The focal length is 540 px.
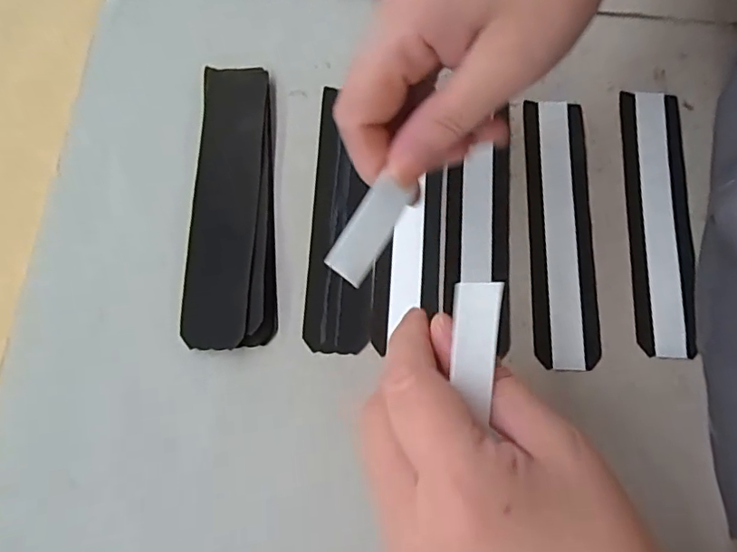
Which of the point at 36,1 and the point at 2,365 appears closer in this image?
the point at 2,365

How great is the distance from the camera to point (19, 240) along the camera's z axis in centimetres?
27.0

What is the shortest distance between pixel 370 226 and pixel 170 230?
0.392 feet

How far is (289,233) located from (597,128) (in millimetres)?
171

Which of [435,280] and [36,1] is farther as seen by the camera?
[36,1]

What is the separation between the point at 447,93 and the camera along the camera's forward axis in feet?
0.62

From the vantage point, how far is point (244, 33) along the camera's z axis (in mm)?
296

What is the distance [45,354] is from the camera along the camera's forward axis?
25.3cm

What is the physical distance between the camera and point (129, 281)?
0.26 metres

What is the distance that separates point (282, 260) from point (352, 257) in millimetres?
86

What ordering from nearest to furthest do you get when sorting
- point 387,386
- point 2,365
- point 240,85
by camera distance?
point 387,386 < point 2,365 < point 240,85

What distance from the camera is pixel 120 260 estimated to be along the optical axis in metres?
0.26

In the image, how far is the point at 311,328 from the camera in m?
0.26

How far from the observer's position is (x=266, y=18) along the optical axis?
0.30 metres

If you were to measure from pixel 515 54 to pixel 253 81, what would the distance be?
159 millimetres

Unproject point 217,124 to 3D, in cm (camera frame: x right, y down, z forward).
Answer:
(-7.8, -7.8, 28.0)

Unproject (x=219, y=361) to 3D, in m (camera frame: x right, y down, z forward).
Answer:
(-0.070, 0.040, 0.256)

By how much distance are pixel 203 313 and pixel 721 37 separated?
31.3 cm

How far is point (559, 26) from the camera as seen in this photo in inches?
7.11

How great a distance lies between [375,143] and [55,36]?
21.9cm

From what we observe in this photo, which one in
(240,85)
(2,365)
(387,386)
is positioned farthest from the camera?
(240,85)

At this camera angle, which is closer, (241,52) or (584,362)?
(584,362)

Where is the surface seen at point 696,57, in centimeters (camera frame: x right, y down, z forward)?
(17.9, -11.9, 29.5)
